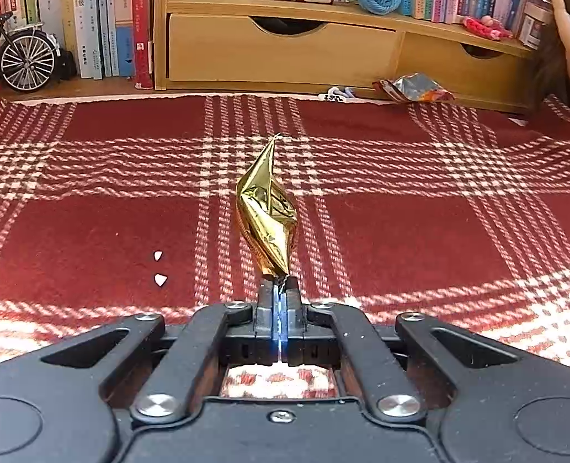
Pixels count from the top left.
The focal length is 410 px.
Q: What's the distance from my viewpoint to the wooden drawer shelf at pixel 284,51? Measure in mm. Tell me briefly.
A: Looks like 385 millimeters.
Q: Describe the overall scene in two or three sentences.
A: A black gripper holds a crumpled, shiny gold wrapper above a dark red and white plaid cloth. Two small white scraps lie on the cloth to the left. Behind it are a wooden unit with drawers, rows of books and a model bicycle.
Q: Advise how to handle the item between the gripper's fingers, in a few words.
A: Grip lightly; it's thin and crumples easily.
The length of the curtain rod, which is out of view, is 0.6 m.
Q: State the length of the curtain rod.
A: The curtain rod is 0.6 m long.
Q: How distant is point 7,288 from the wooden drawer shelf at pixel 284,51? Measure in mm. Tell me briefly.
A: My estimate is 328 millimeters.
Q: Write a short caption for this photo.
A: A robotic gripper holds up a crumpled gold wrapper over a plaid cloth.
